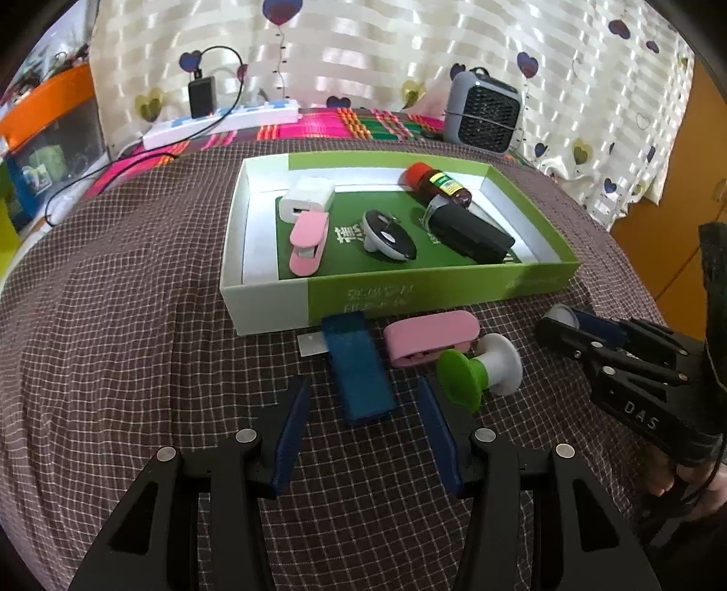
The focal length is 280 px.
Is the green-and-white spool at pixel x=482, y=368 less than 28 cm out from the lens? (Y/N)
Y
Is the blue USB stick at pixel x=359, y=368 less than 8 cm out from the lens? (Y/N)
N
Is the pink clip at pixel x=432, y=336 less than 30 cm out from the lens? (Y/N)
Y
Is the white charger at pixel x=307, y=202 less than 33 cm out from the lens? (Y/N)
Y
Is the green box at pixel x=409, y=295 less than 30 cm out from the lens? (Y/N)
Y
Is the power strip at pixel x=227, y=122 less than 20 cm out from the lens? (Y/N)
N
